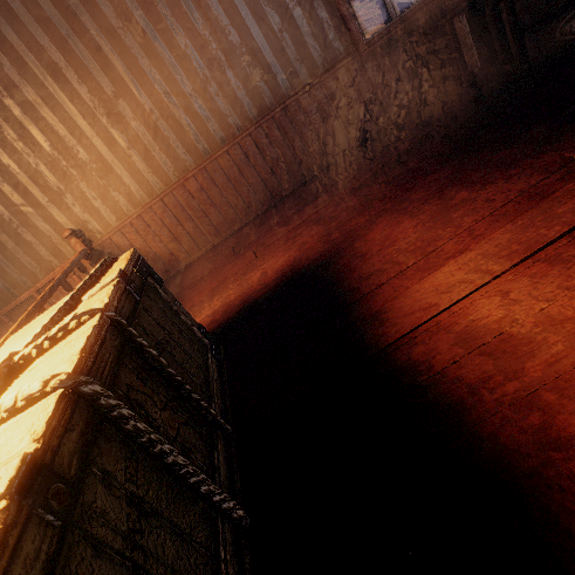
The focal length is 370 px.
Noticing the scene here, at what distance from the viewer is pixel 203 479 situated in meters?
1.25

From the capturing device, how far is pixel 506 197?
215 cm

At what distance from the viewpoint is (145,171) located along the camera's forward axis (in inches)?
161

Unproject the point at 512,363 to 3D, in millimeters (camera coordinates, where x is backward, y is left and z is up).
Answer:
(-1386, -775, -265)

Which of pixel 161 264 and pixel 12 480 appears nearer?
pixel 12 480

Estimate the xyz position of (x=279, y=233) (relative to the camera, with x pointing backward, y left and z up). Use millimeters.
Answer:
(-3604, 94, 518)

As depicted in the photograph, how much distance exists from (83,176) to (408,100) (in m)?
3.75

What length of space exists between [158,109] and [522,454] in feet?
13.6

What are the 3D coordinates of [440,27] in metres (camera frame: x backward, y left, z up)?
(-3.63, -1.40, 2.41)

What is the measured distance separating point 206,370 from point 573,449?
158 centimetres

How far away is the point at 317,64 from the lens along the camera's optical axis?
4.09 meters

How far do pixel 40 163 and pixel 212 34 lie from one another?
7.39 ft

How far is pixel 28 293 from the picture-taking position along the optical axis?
13.7ft

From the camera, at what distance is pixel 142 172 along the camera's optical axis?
13.4ft

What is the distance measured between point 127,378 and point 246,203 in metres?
3.40

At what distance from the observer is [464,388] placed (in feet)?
4.61

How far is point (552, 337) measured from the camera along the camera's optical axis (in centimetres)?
139

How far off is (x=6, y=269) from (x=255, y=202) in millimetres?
3057

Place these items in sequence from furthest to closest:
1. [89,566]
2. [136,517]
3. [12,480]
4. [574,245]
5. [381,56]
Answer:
1. [381,56]
2. [574,245]
3. [136,517]
4. [89,566]
5. [12,480]

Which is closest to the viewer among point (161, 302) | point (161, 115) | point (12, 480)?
point (12, 480)

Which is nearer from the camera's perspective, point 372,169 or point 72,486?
point 72,486

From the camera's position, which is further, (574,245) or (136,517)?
(574,245)

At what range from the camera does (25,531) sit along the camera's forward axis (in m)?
0.67
